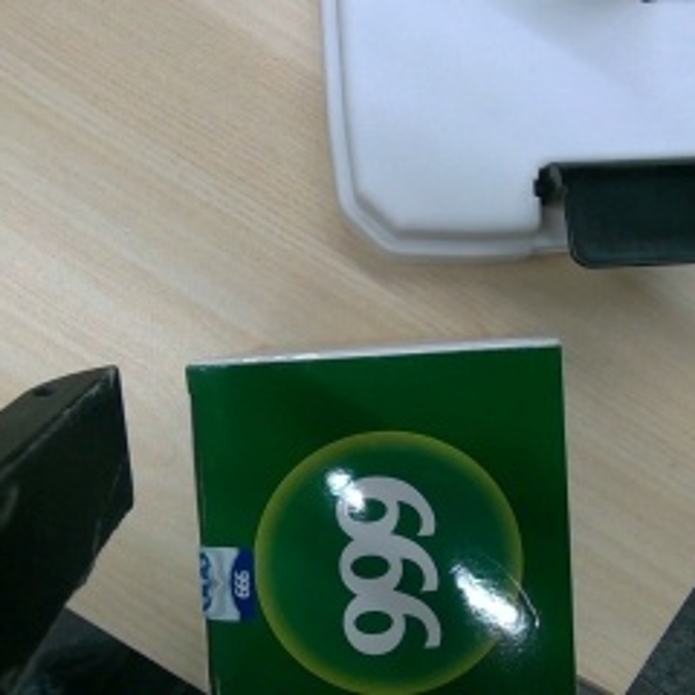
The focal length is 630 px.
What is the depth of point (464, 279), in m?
0.202
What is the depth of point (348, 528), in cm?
12.4
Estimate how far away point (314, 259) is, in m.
0.202
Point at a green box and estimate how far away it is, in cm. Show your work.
Position in the image: (383, 476)
Edge pixels: (202, 532), (566, 515)
Size in pixels = sqrt((566 - 202)^2 + (532 - 515)^2) = 364 px
Physical size ≈ 7.2 cm
Distance = focal length * physical size / size in pixels = 630 * 7.2 / 364 = 12.5 cm
